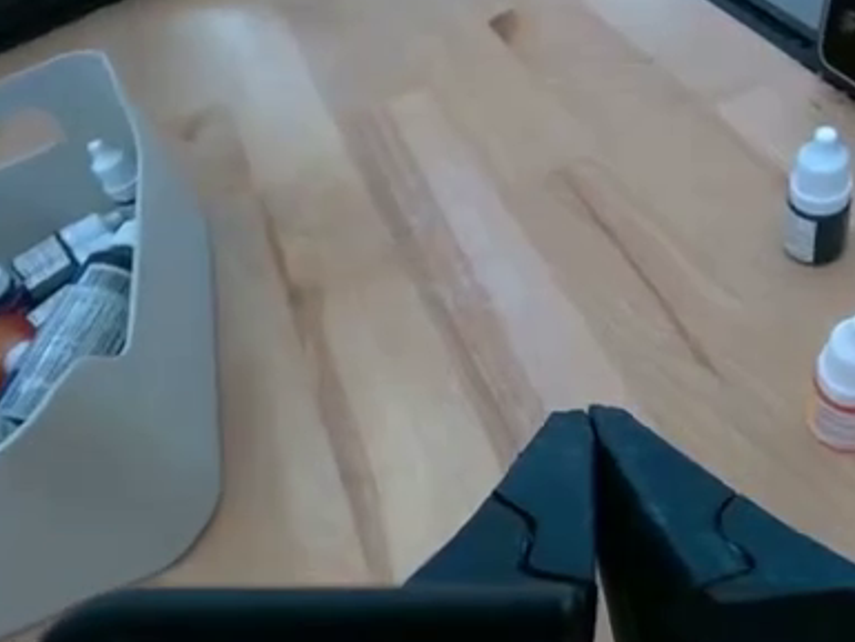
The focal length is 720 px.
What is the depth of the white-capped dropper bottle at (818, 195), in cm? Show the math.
Physical size ≈ 1.8 cm
Edge pixels: (790, 193), (852, 198)
Size in pixels = sqrt((852 - 790)^2 + (198 - 193)^2) = 62 px
Depth = focal length * physical size / size in pixels = 720 * 1.8 / 62 = 20.9 cm
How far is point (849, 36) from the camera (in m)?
0.258
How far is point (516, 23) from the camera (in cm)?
36.6
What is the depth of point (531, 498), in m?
0.075
